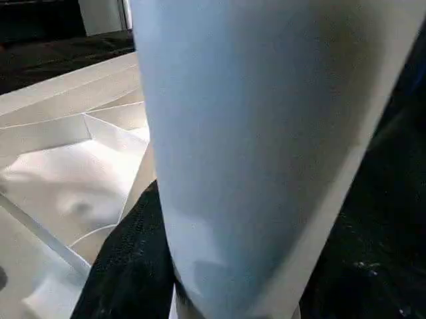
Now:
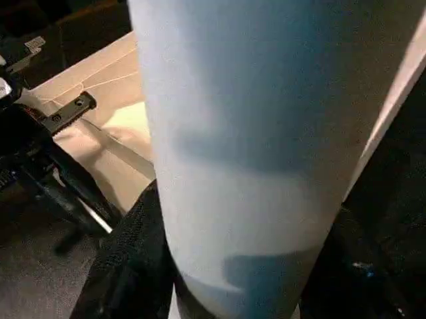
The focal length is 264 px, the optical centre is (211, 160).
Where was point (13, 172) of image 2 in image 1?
out of view
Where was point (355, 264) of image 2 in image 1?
on the gripper
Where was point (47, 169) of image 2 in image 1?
out of view
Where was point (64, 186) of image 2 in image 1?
out of view
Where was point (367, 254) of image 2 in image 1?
on the gripper
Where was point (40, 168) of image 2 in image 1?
out of view
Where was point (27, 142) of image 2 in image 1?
out of view
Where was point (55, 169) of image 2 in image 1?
out of view
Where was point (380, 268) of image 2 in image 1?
on the gripper
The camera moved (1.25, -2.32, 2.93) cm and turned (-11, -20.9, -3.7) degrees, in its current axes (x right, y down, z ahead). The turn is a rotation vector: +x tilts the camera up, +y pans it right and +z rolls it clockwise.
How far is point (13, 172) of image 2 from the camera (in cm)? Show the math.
In image 1: out of view, so can't triangulate
Depth ≈ 17.1 cm
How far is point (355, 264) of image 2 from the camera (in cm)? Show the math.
In image 1: it moves with the camera, so can't triangulate
Depth ≈ 6.3 cm
